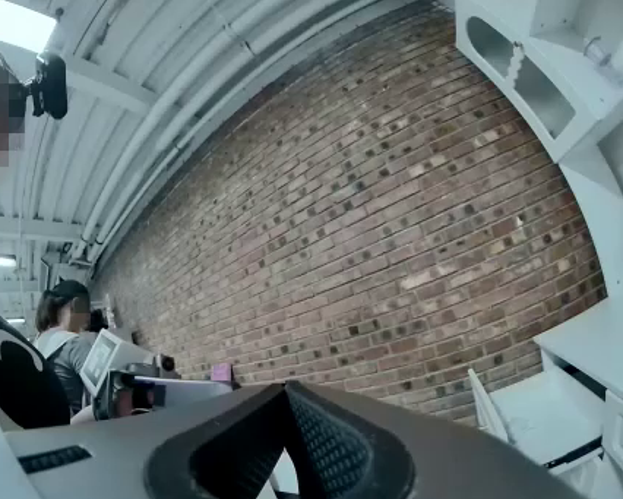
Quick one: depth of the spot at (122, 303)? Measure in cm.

190.7 cm.

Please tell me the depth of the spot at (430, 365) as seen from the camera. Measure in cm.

78.2 cm.

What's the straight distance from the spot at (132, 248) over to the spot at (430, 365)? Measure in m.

2.627 m.

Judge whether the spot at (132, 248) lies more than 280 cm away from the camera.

No.

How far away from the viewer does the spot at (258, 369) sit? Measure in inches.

43.1 in.

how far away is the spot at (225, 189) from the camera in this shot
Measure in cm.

134.1 cm.

